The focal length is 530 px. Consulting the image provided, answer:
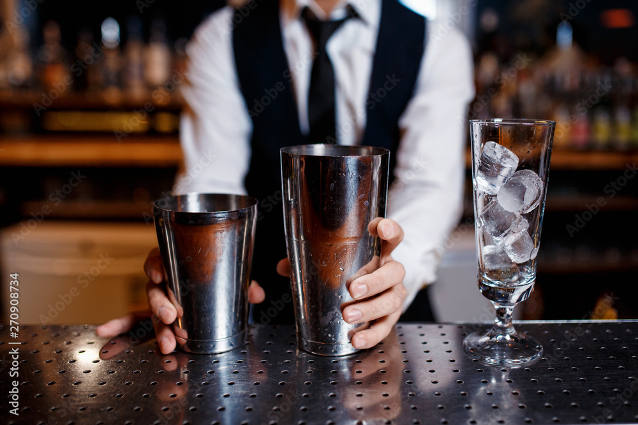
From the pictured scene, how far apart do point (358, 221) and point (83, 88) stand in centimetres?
296

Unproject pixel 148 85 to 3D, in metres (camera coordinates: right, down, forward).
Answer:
(-0.98, -0.73, 3.01)

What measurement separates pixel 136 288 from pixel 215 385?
7.91 feet

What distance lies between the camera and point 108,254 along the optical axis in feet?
9.30

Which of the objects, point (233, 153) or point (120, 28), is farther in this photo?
point (120, 28)

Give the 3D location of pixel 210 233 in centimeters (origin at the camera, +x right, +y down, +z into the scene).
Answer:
(-14, 3, 69)

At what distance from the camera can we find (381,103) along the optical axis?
151 cm

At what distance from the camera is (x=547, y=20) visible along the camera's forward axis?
3203 mm

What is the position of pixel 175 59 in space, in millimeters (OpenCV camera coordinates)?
(-849, -907, 3119)

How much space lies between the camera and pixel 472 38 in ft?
11.0

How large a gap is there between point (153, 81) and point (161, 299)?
2.51 m

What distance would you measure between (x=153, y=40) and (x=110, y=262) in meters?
1.34

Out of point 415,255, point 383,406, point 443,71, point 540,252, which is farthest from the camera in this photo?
point 540,252

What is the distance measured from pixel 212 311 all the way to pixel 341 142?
0.92m

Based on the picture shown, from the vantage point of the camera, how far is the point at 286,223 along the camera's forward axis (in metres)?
0.73

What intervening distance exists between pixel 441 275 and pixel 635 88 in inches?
60.5

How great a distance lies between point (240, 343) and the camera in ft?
2.53

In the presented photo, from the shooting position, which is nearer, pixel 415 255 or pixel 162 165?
pixel 415 255

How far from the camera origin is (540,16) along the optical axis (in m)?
3.23

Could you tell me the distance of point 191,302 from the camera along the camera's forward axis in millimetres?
719

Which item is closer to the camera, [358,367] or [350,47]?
[358,367]

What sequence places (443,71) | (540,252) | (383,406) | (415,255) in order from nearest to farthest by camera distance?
(383,406) → (415,255) → (443,71) → (540,252)

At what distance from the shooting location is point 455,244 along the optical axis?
2.61 m
